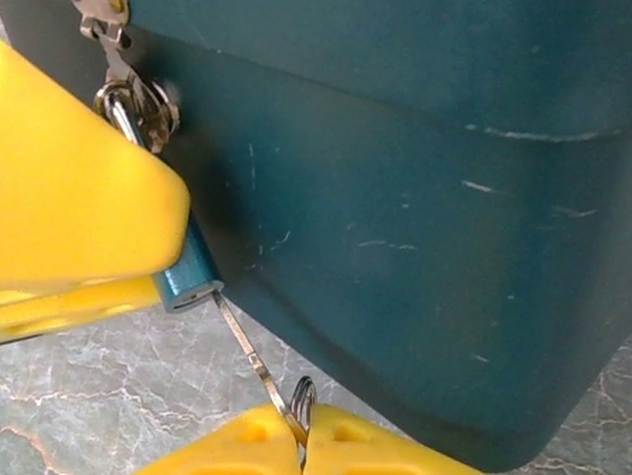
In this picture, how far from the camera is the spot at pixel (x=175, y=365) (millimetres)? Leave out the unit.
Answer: 214
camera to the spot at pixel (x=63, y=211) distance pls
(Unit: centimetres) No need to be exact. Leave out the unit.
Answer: 7
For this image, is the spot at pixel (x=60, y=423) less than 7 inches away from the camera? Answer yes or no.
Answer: No
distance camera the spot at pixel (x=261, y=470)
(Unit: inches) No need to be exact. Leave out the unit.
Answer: 3
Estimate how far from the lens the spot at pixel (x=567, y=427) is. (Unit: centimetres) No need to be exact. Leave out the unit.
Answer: 15
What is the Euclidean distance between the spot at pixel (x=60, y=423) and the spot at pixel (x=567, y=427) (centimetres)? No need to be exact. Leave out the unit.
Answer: 19
